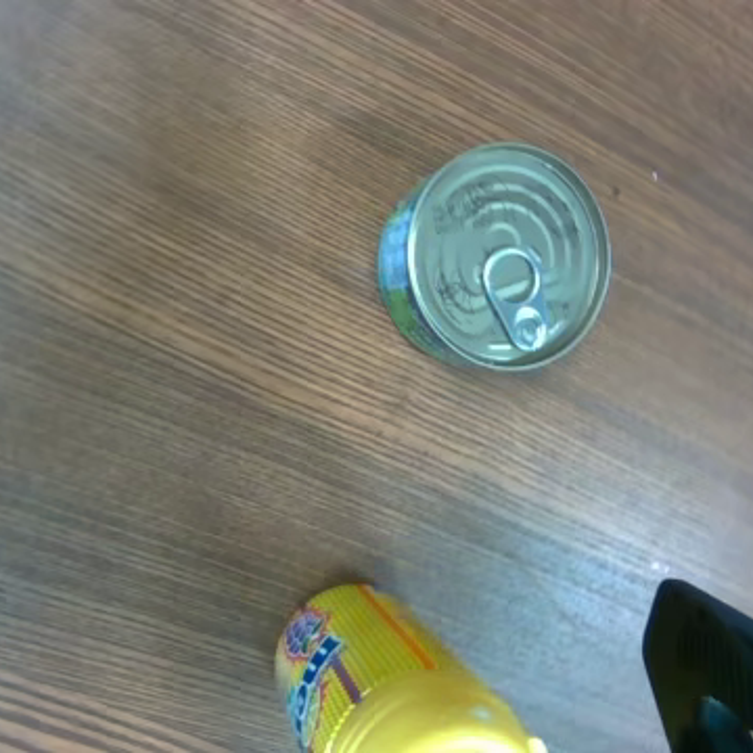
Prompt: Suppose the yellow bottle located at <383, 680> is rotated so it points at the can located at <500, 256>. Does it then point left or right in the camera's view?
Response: right

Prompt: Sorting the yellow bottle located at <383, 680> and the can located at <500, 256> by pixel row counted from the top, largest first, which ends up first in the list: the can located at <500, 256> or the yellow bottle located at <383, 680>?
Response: the yellow bottle

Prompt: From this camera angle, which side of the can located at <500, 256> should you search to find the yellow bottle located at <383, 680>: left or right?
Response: left

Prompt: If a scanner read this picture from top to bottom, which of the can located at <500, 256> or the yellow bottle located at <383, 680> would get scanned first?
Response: the can

